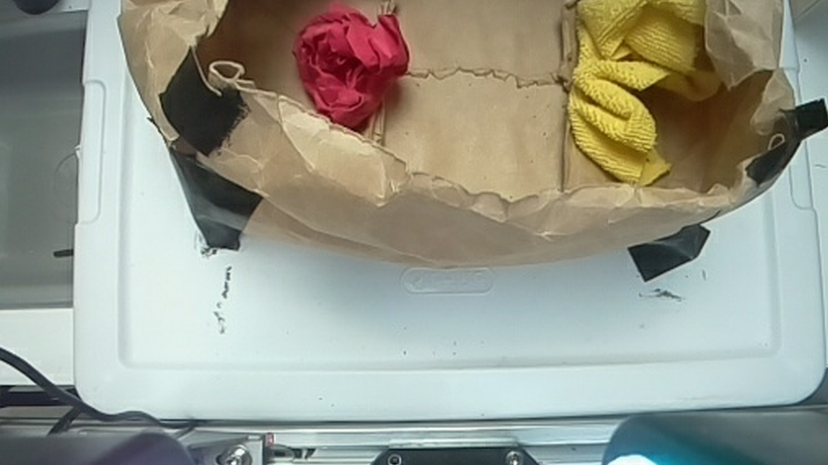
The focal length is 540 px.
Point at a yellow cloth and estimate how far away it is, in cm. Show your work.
Position in the image: (643, 33)
Edges: (572, 78), (714, 91)
Span in pixels = sqrt((714 - 572)^2 + (91 - 78)^2) = 143 px
Actual span ≈ 6.9 cm
Distance = focal length * actual span / span in pixels = 540 * 6.9 / 143 = 26.1 cm
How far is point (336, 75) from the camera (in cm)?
26.8
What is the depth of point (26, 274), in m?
0.30
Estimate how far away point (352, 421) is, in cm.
28.4
